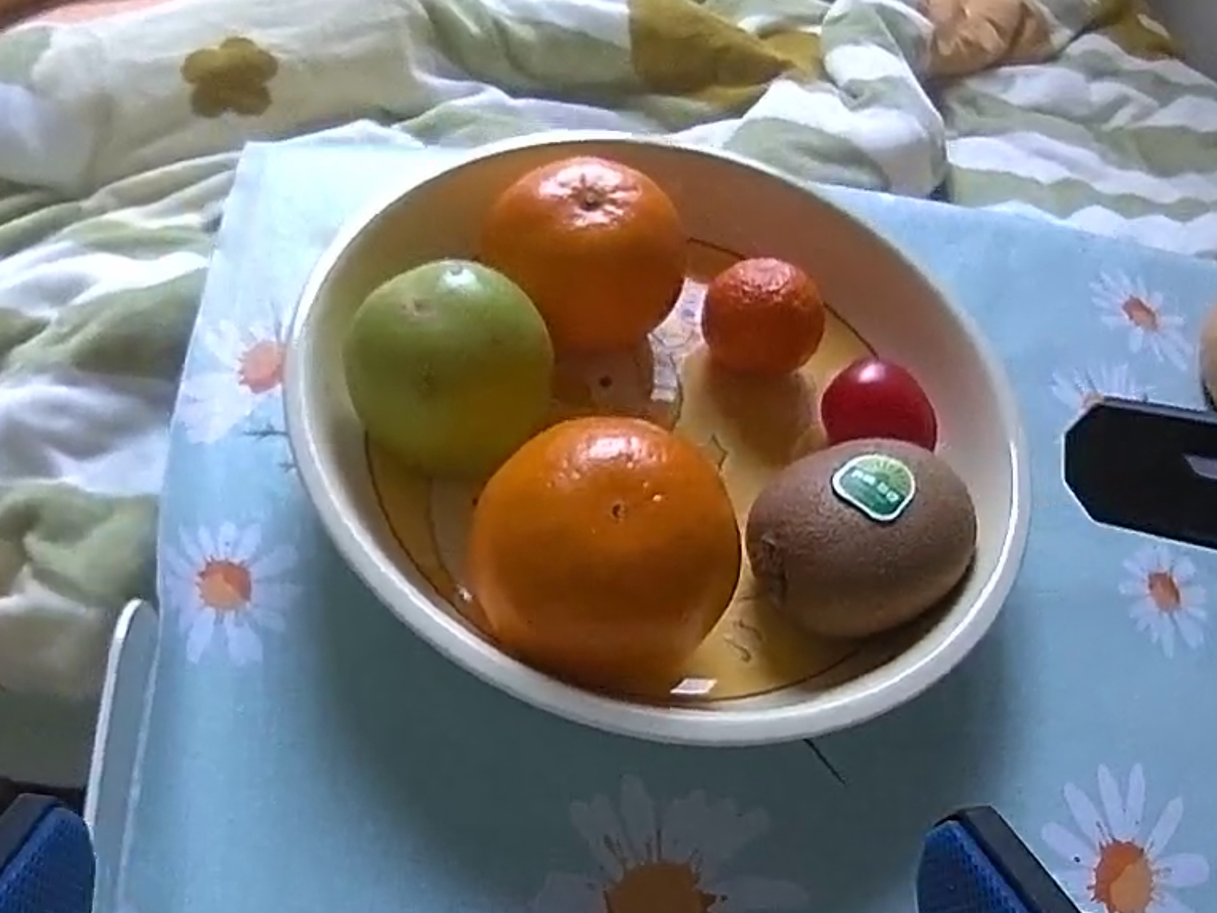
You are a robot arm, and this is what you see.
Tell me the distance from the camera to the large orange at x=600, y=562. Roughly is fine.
192 millimeters

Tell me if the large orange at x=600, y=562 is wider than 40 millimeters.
yes

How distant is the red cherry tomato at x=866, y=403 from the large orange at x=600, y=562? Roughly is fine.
109 millimeters

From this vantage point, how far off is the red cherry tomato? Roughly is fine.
254 millimeters

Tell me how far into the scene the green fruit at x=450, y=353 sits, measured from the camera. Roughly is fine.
222 millimeters

